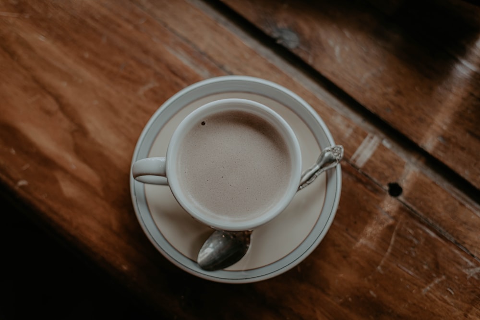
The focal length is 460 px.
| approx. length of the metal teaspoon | 13.3cm. |
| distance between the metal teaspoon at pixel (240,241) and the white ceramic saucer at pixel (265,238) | 1.9cm. |
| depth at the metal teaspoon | 34.0cm. |
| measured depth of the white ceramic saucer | 34.2cm. |
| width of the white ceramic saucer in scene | 15.2cm. |
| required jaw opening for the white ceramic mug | 8.7cm. |
